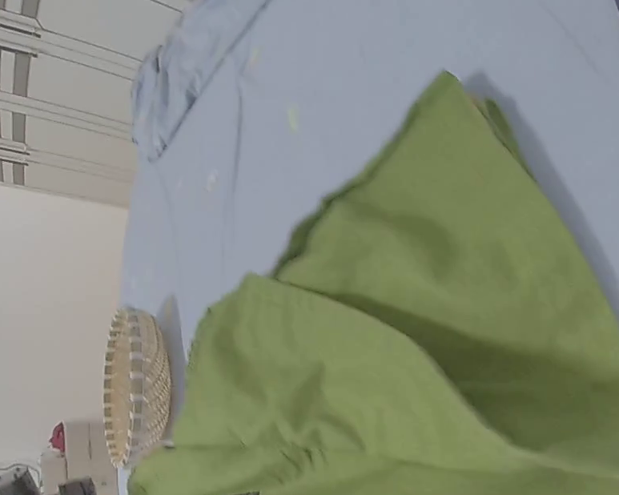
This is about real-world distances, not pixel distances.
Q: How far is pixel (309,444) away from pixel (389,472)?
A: Straight line: 6.5 centimeters.
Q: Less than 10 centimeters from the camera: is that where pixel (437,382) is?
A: No.
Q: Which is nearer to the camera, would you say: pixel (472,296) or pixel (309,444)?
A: Closer: pixel (472,296)
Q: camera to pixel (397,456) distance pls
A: It's roughly 19.7 centimeters from the lens.
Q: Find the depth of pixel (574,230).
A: Close to 15.4 centimeters.
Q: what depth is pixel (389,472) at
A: 20.3 centimeters, roughly.
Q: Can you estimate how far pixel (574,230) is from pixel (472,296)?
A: They're about 5.5 centimeters apart.
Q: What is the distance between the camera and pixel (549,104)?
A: It's 17.9 centimeters away.
